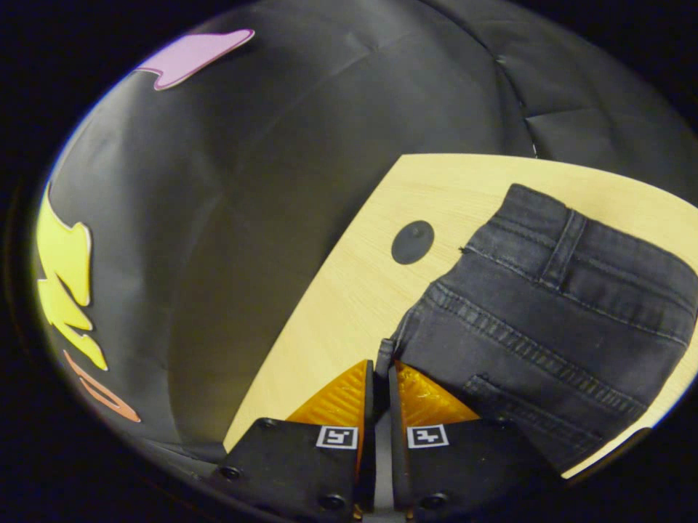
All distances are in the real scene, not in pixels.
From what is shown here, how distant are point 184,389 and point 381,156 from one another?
64.0cm

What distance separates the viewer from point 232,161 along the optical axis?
0.273 meters

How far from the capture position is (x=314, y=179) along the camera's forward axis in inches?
14.11

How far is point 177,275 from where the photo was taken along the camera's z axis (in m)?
0.277

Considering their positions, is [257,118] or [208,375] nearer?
[257,118]

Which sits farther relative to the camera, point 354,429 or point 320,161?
point 320,161

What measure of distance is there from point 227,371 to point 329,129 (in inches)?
20.97

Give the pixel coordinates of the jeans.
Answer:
[553, 305]

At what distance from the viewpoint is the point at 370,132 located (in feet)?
1.203

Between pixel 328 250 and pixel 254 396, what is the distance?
1.246 ft

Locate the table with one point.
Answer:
(363, 290)

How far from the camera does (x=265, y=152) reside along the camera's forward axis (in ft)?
0.969

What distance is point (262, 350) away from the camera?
0.427 meters

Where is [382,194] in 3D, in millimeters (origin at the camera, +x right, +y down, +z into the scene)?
(55, -133, 396)

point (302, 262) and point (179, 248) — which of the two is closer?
point (179, 248)

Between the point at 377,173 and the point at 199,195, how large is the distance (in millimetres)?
303

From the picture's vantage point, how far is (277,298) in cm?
40.8

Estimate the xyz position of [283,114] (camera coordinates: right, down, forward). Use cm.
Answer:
(-10.0, -24.6, 28.0)

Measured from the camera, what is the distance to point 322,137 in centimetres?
33.1
